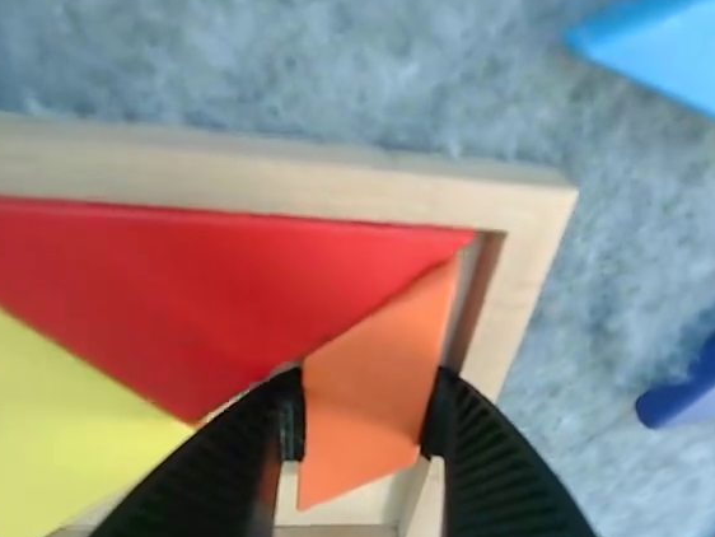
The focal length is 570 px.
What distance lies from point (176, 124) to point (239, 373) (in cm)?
4.7

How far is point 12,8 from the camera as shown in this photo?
0.077 m

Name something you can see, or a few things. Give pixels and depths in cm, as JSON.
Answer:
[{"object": "red triangle", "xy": [185, 288], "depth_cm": 9.5}, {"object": "yellow triangle", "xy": [34, 420], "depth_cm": 11.2}, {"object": "orange triangle", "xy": [372, 377], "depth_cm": 10.9}]

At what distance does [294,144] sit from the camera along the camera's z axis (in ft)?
0.292

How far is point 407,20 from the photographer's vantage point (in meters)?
0.080

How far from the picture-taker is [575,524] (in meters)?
0.081

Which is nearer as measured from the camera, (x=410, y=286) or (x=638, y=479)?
(x=410, y=286)

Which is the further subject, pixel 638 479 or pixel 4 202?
pixel 638 479

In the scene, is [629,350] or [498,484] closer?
[498,484]

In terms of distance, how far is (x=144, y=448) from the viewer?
0.392 ft

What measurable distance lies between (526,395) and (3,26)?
0.382ft

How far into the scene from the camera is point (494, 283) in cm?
10.1

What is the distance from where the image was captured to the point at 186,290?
9.6cm

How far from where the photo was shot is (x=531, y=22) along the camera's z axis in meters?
0.081

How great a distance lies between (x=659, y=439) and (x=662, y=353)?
3.3 cm

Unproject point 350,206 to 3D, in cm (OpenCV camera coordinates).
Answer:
(-0.1, -1.0, 8.9)

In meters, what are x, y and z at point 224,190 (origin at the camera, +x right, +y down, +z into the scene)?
(-0.020, -0.012, 0.087)

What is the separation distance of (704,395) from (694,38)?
0.076 meters
